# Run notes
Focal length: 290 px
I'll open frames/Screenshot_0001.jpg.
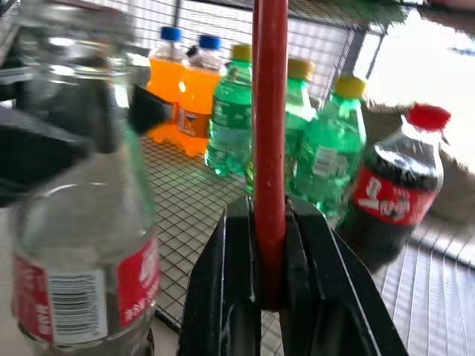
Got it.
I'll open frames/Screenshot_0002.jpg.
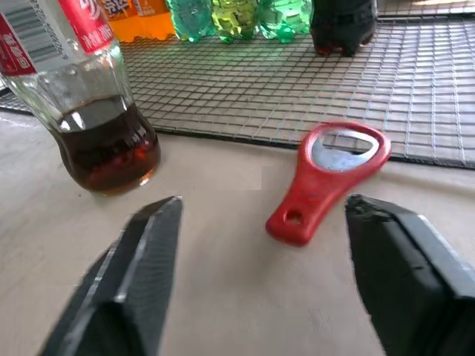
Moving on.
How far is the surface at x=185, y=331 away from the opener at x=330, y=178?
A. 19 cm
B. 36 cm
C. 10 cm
C. 10 cm
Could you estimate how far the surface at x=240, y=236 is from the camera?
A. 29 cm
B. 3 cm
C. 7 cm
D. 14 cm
D. 14 cm
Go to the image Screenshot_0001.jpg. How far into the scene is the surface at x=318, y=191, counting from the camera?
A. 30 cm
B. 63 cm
A. 30 cm
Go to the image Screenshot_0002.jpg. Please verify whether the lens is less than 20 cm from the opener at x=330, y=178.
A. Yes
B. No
A. Yes
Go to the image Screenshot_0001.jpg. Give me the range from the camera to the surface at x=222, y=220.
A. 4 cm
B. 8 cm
B. 8 cm
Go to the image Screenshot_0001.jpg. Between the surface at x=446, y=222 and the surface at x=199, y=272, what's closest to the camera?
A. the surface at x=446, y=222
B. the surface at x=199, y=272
B. the surface at x=199, y=272
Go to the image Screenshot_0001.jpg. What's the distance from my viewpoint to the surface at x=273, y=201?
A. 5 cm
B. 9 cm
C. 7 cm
C. 7 cm
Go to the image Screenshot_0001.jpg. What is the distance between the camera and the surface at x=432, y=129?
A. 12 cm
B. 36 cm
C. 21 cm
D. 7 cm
C. 21 cm
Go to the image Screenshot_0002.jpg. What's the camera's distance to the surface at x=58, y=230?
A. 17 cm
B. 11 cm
A. 17 cm
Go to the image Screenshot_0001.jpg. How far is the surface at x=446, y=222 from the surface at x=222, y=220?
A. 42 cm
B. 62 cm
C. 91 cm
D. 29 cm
A. 42 cm
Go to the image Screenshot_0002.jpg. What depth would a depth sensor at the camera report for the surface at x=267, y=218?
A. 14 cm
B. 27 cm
A. 14 cm
